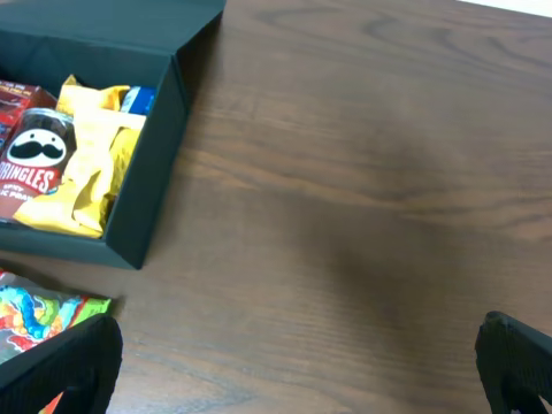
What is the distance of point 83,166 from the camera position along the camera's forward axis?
302 mm

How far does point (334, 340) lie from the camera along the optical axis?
0.318 m

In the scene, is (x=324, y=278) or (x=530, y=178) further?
(x=530, y=178)

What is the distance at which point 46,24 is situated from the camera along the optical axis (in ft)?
1.161

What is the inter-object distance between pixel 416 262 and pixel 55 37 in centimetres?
39.4

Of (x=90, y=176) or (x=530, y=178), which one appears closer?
(x=90, y=176)

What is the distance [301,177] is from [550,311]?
267 millimetres

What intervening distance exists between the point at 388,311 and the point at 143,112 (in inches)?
11.38

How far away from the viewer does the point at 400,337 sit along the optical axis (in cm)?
32.1

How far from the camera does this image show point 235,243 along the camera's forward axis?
352 mm

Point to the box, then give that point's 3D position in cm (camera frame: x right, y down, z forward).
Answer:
[153,161], at (-10.8, -4.0, 33.6)

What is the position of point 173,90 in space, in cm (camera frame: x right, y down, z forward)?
(-9.7, -11.0, 35.6)

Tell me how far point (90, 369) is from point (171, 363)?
0.243m

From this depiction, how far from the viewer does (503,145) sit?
41.2cm

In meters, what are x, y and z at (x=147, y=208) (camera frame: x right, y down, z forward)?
(-0.113, 0.001, 0.336)

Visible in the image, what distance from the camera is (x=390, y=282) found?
341mm

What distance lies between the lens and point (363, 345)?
12.49 inches

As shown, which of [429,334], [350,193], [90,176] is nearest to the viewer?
[90,176]
